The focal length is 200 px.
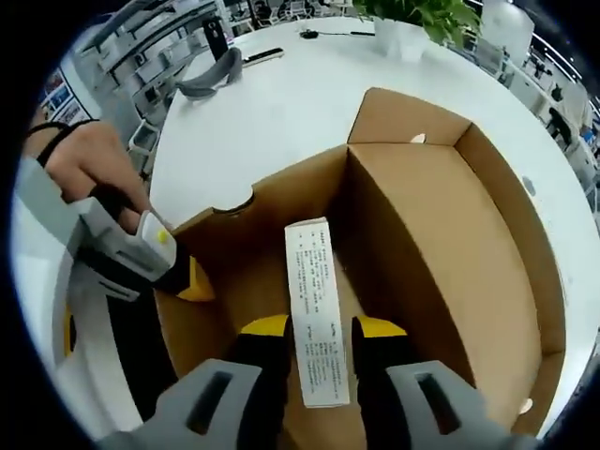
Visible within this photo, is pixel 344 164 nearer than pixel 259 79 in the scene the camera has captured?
Yes

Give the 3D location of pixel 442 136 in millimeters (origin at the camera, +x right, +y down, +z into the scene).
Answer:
(118, -86, 141)

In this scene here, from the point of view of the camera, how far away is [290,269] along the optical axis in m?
0.111

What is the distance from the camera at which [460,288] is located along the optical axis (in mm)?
79

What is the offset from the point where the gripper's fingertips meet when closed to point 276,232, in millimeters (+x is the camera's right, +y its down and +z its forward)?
(-42, -53, 24)

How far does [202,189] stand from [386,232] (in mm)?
230

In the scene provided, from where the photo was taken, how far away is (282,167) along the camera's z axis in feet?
0.739

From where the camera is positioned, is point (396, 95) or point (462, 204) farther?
point (462, 204)

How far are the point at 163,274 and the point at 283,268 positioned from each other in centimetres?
10.6

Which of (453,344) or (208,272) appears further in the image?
(208,272)

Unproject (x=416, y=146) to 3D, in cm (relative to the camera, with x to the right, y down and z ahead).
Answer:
(8.0, -6.5, 13.3)

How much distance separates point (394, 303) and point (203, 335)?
5.73 inches

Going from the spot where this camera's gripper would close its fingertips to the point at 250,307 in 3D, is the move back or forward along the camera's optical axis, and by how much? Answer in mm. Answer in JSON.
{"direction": "forward", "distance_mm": 38}

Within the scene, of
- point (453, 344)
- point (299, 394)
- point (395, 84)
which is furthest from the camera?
point (395, 84)

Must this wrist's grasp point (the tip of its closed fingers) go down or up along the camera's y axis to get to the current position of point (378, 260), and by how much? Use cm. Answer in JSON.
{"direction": "up", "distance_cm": 3.4}

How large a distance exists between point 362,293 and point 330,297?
0.067 metres

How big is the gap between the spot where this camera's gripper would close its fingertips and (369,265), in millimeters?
46

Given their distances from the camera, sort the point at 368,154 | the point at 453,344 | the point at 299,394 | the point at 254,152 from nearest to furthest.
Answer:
the point at 453,344, the point at 368,154, the point at 299,394, the point at 254,152

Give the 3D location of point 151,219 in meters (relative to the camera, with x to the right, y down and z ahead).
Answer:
(-0.088, -0.005, 0.079)

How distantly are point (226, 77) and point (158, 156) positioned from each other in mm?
273

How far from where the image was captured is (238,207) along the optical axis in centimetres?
11.7

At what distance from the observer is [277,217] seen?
0.447ft

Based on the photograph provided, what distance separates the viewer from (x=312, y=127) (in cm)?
24.8

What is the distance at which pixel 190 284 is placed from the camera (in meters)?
0.108

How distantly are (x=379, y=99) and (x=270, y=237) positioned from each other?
0.125 meters

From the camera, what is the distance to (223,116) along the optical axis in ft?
0.945

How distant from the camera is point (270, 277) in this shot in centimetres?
17.4
